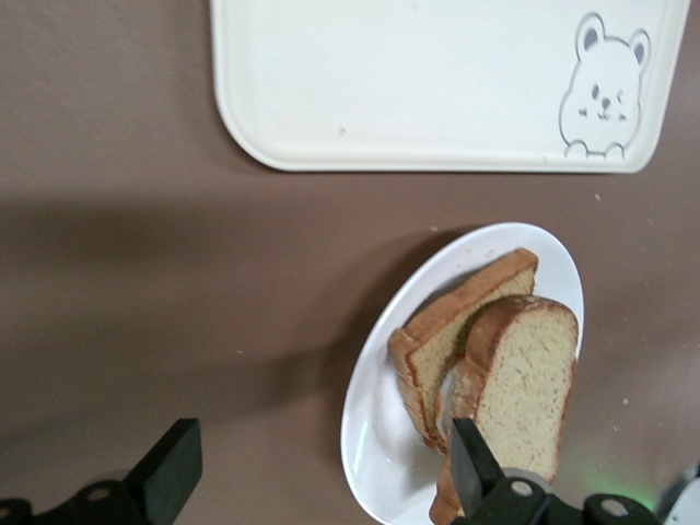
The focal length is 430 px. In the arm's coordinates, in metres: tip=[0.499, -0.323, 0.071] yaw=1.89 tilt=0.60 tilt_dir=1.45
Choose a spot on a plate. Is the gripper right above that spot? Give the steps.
Plate: pixel (389, 467)
Where the gripper would land: (258, 346)
Gap right in the picture: about 0.074 m
Gap up in the picture: about -0.105 m
Picture right, in the arm's axes = (cos(yaw), sin(yaw)) = (cos(1.89), sin(1.89)) = (-0.314, 0.949)
Picture up, in the arm's axes = (-sin(yaw), cos(yaw)) = (-0.949, -0.314)
Move = gap right * picture right + gap up * picture up = 0.074 * (-0.314, 0.949) + (-0.105) * (-0.949, -0.314) = (0.076, 0.103) m
Goal = tip + move = (0.499, -0.323) + (0.076, 0.103) = (0.575, -0.220) m
Length of the move = sqrt(0.076^2 + 0.103^2) = 0.128 m
Lined up (within 0.02 m)? 0.128 >= 0.02, so no
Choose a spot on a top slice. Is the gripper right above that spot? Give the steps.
Top slice: pixel (427, 347)
Where the gripper would land: (258, 346)
Gap right in the picture: about 0.084 m
Gap up in the picture: about -0.010 m
Picture right, in the arm's axes = (cos(yaw), sin(yaw)) = (cos(1.89), sin(1.89)) = (-0.314, 0.949)
Picture up, in the arm's axes = (-sin(yaw), cos(yaw)) = (-0.949, -0.314)
Move = gap right * picture right + gap up * picture up = 0.084 * (-0.314, 0.949) + (-0.010) * (-0.949, -0.314) = (-0.017, 0.083) m
Goal = tip + move = (0.499, -0.323) + (-0.017, 0.083) = (0.482, -0.240) m
Length of the move = sqrt((-0.017)^2 + 0.083^2) = 0.085 m
Lined up (within 0.02 m)? 0.085 >= 0.02, so no
